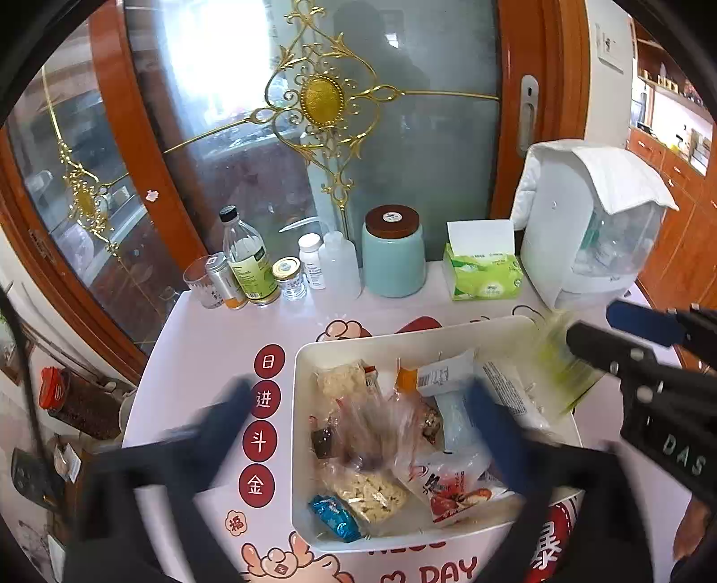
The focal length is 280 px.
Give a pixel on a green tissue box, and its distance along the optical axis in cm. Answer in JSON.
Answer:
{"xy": [482, 269], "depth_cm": 42.1}

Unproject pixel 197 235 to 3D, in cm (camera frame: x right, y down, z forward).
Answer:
(-32.9, -14.1, 49.1)

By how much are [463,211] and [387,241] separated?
21.4cm

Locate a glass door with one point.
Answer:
(313,111)

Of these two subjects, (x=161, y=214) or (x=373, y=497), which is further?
(x=161, y=214)

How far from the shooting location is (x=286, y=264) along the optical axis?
0.486 meters

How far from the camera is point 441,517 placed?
0.213 metres

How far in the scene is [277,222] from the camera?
0.497m

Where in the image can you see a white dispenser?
(591,229)

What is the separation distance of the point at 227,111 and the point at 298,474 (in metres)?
0.517

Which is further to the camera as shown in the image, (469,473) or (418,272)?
(418,272)

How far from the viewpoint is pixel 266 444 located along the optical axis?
0.336 metres

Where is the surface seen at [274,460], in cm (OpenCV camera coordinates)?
(-11.1, 21.3, 31.9)

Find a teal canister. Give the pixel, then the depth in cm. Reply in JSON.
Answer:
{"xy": [393, 255], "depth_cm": 41.7}

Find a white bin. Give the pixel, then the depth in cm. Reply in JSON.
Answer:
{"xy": [309, 354], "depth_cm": 34.5}

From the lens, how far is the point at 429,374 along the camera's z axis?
326 millimetres

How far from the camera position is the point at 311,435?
306 mm

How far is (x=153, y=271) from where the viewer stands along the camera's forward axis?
1243 millimetres

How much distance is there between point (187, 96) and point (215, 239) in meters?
0.303

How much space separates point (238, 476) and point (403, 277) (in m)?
0.399

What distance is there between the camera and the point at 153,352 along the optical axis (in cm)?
46.8

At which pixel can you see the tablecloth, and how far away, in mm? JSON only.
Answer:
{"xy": [215, 341], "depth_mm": 471}
